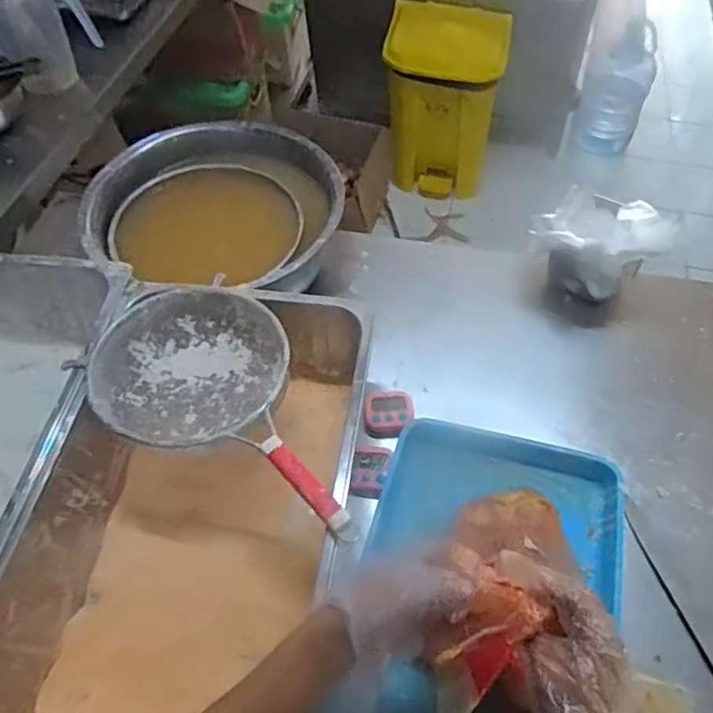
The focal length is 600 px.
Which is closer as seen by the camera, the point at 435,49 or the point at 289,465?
the point at 289,465

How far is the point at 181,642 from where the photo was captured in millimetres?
712

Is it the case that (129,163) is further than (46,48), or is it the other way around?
(46,48)

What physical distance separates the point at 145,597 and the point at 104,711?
4.65 inches

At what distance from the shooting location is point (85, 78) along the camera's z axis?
1.338 metres

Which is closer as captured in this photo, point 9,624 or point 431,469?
point 9,624

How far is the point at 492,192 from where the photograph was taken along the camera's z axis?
2.395m

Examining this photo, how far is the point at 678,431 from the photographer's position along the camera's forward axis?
810mm

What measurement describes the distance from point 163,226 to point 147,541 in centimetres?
47.9

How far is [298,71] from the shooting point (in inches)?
98.77

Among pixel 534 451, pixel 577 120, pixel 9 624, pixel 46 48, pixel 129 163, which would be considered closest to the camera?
pixel 9 624

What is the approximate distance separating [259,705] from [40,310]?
70.6 cm

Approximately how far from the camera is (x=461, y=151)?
7.148 ft

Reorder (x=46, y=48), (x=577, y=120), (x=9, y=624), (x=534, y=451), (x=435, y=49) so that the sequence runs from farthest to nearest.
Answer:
1. (x=577, y=120)
2. (x=435, y=49)
3. (x=46, y=48)
4. (x=534, y=451)
5. (x=9, y=624)

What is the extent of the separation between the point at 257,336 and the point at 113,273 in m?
0.198

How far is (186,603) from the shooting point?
2.415 ft

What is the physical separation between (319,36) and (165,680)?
2.389 meters

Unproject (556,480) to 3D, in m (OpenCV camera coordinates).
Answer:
(0.276, 0.170, 0.779)

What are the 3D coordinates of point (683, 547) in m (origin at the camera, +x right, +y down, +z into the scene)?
(0.439, 0.256, 0.732)

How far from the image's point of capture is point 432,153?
2219 millimetres

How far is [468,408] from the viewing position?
0.865 metres

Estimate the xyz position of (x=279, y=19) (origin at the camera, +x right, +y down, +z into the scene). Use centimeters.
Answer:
(-26.0, -122.5, 228.1)

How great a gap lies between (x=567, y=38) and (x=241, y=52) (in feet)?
3.875
